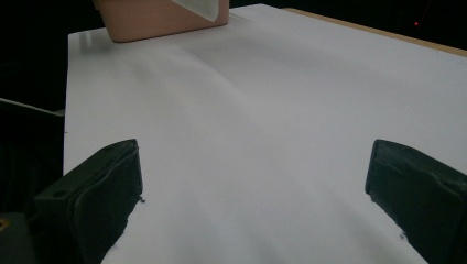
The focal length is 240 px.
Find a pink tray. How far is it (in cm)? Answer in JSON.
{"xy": [160, 17], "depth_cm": 42.8}
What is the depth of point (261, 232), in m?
0.14
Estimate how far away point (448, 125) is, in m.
0.22
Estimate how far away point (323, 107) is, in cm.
24.7
